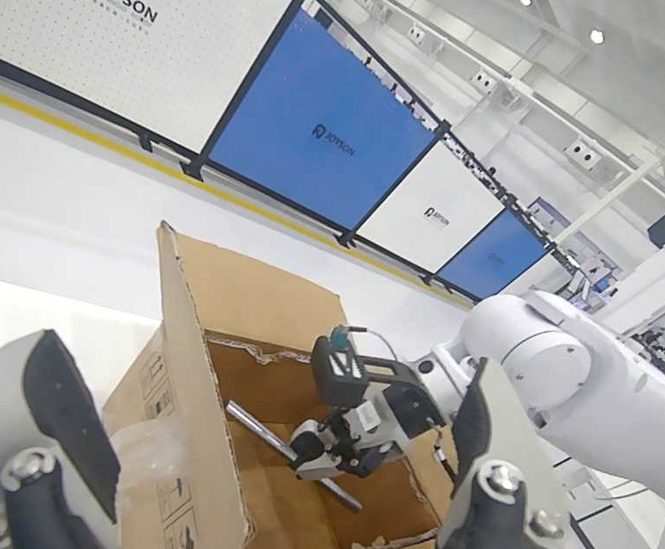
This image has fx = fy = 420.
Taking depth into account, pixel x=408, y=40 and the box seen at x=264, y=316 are 8.0 metres apart.
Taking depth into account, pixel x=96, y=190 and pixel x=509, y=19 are 8.2 metres apart.
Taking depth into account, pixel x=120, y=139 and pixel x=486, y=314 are 2.4 metres apart.
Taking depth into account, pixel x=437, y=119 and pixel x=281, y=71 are 1.1 metres apart.
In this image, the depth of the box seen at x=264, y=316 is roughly 0.5 metres.
